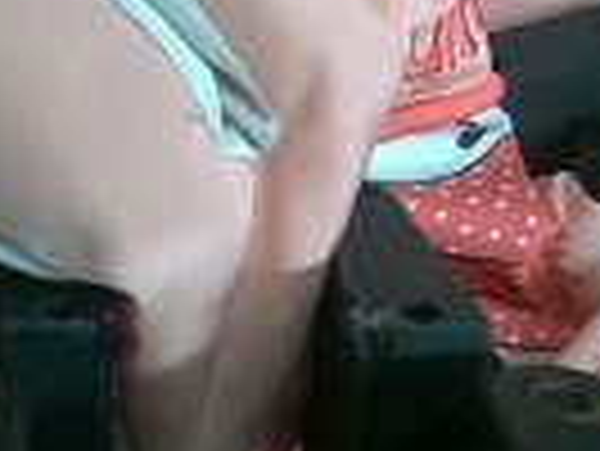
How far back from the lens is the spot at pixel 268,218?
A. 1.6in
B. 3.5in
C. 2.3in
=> B
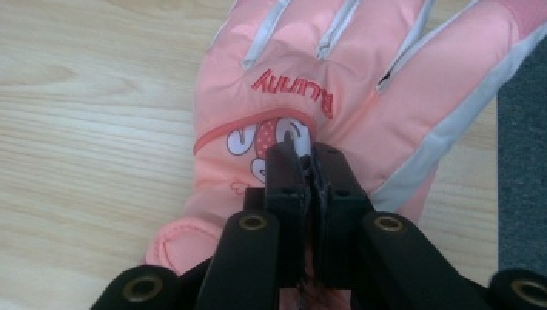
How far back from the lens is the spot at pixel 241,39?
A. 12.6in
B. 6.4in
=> B
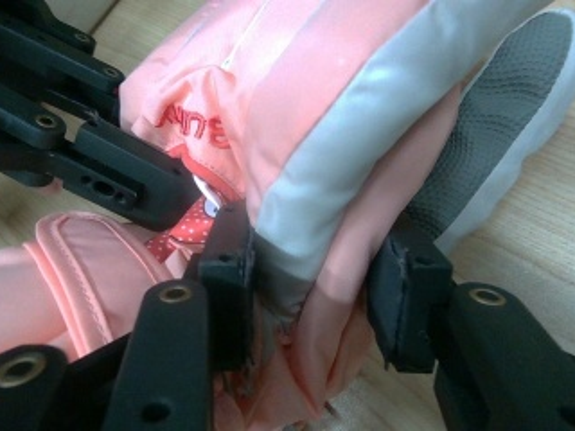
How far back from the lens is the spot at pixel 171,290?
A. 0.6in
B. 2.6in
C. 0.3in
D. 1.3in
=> B
